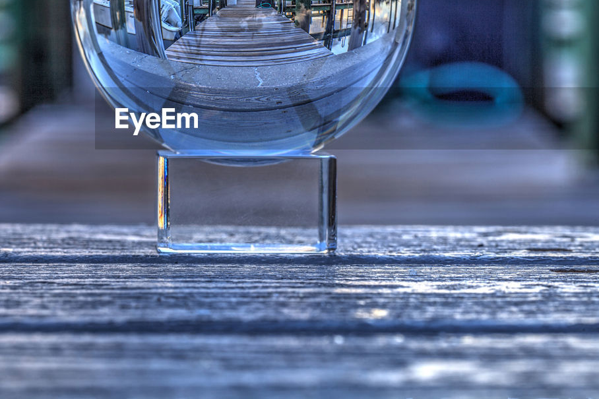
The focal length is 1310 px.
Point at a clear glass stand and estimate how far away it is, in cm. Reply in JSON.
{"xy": [245, 203], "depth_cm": 31.9}
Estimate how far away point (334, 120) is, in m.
0.308
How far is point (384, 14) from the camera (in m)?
0.298
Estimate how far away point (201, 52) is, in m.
0.296
